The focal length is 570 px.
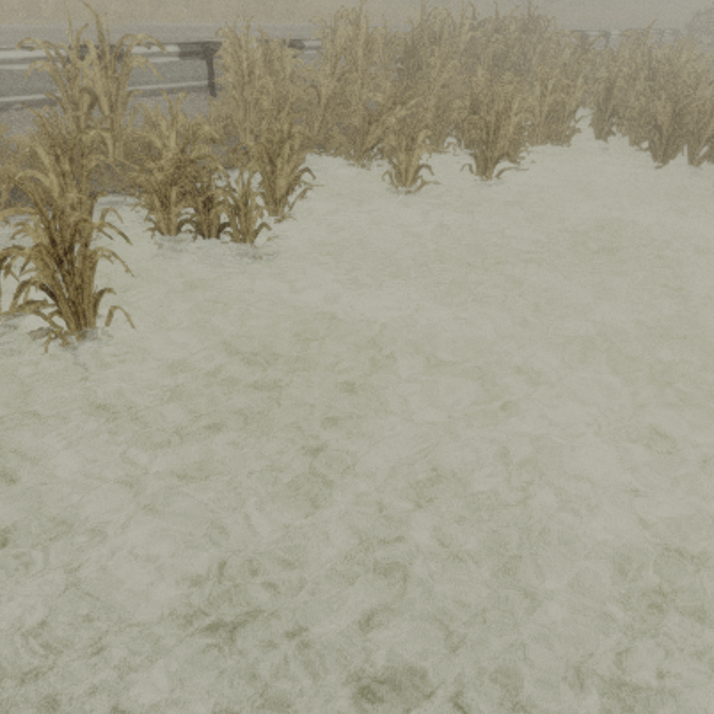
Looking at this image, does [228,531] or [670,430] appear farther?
[670,430]

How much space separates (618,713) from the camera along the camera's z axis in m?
3.33

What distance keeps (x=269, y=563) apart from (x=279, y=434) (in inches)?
50.1

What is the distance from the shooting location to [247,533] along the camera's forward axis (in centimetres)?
425

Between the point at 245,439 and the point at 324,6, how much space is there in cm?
2407

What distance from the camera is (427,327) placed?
658cm

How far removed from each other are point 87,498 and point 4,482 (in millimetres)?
661

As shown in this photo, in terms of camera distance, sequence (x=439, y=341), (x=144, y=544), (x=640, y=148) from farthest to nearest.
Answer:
(x=640, y=148)
(x=439, y=341)
(x=144, y=544)

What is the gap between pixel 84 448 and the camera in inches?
191

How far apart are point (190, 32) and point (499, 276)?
1313 centimetres

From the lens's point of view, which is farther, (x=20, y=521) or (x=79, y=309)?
(x=79, y=309)

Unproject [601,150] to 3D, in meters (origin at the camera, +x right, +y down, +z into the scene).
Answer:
(5.52, -4.65, 12.23)

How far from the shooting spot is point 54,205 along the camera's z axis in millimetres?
5836

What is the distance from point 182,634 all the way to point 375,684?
4.02 ft

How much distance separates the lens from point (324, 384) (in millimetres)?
5651

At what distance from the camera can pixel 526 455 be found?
4.99 meters

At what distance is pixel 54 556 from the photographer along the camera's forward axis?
4052 millimetres

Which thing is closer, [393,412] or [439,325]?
[393,412]

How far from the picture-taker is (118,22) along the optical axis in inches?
690

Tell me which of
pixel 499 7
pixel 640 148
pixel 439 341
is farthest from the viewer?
pixel 499 7

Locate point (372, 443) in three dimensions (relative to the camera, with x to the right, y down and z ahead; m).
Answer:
(0.16, 0.76, 5.04)

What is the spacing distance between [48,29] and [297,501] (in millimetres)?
15626

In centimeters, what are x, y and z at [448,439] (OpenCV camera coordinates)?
(85, 74, 511)
